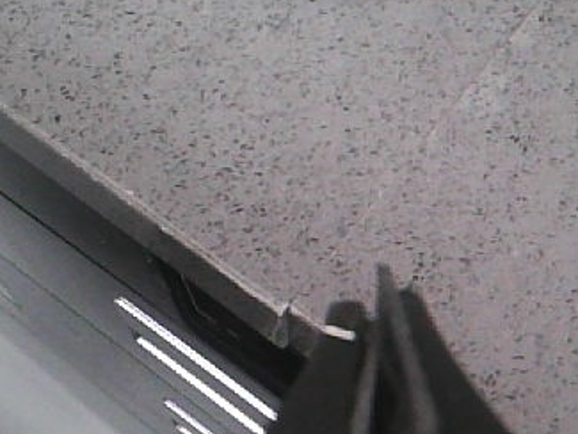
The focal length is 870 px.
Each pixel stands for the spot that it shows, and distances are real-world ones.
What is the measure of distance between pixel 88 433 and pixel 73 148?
877mm

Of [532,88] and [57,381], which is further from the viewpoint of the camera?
[57,381]

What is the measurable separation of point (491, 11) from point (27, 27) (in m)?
0.200

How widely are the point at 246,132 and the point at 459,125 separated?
8.7 cm

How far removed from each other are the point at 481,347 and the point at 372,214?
0.209ft

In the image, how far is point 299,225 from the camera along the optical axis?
1.090 feet

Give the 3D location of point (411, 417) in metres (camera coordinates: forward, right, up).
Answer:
(0.085, 0.012, -0.019)

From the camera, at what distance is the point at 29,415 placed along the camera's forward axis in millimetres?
1167

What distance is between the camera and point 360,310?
10.8cm

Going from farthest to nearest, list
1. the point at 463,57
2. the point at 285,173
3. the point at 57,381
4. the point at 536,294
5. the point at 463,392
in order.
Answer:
1. the point at 57,381
2. the point at 463,57
3. the point at 285,173
4. the point at 536,294
5. the point at 463,392

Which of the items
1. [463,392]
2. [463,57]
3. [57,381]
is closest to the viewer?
[463,392]

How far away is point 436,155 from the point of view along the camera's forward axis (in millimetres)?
346

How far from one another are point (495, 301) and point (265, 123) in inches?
4.48

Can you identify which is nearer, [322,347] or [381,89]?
[322,347]

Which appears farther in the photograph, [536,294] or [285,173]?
[285,173]

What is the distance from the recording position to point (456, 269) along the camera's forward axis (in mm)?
324

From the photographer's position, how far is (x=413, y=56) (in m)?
0.368

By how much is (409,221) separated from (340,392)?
0.247m

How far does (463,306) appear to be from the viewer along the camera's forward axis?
0.317 m

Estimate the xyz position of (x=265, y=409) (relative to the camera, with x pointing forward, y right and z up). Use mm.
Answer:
(540, -13, -114)

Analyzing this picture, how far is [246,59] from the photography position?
367mm

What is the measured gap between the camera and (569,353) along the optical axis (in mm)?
309

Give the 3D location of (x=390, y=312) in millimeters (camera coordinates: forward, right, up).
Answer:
(109, 13, -12)
